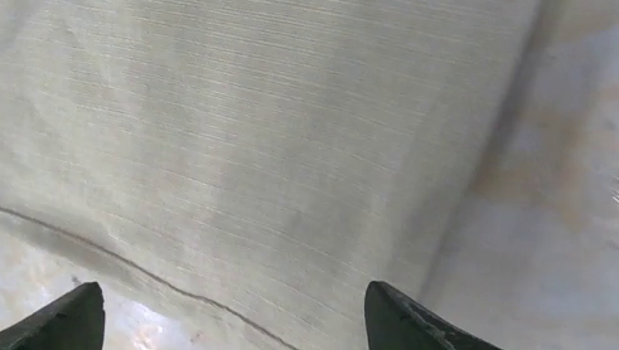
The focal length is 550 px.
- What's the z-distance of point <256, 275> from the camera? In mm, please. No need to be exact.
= 195
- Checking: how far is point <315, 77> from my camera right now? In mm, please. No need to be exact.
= 163
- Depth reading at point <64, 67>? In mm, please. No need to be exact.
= 193
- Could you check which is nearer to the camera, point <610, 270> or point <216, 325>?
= point <610, 270>
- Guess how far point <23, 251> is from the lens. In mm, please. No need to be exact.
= 239
